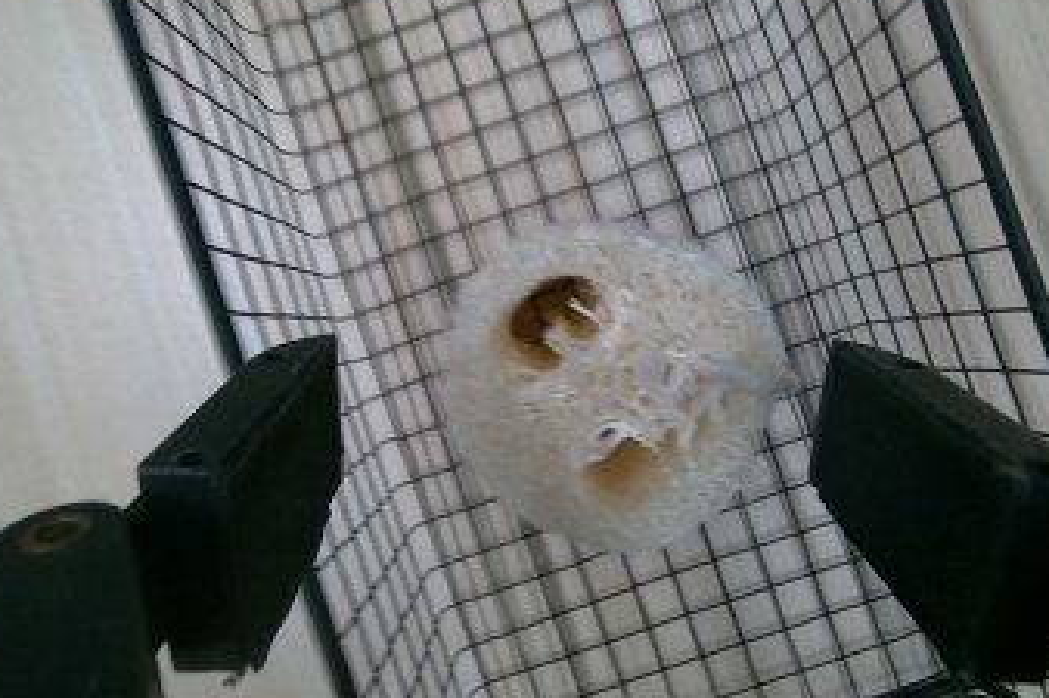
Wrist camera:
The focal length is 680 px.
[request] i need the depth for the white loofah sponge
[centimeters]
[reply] about 12.2 centimetres
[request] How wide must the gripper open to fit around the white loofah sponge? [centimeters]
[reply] about 5.8 centimetres
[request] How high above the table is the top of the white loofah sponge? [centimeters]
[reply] about 8.6 centimetres
